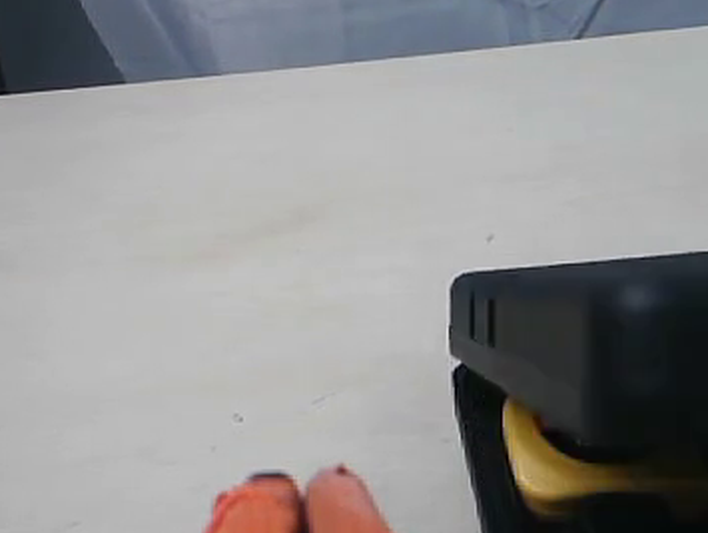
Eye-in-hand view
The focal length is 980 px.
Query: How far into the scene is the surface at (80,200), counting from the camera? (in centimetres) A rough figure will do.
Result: Around 57 cm.
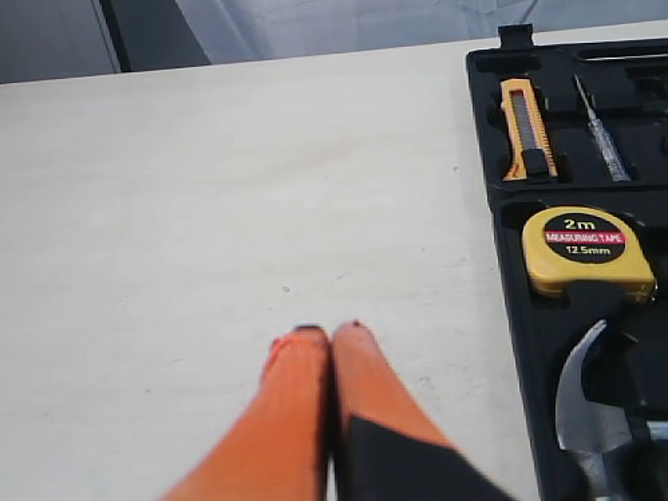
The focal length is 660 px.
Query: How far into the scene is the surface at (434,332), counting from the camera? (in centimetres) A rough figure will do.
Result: Around 38 cm.
